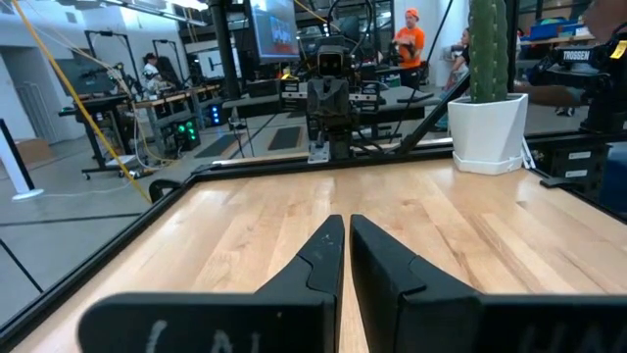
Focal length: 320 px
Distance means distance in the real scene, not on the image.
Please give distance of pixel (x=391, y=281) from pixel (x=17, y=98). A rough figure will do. Around 22 ft.
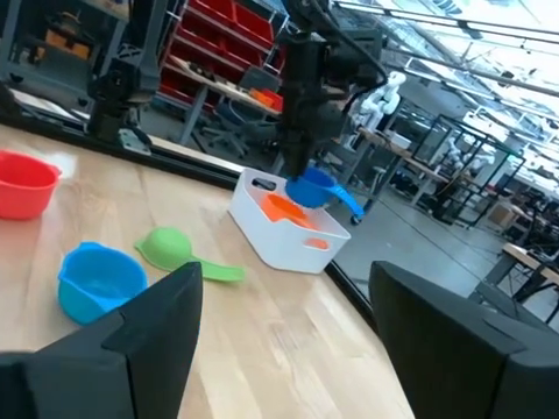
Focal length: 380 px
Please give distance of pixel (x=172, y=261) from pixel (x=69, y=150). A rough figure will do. Around 1 ft.
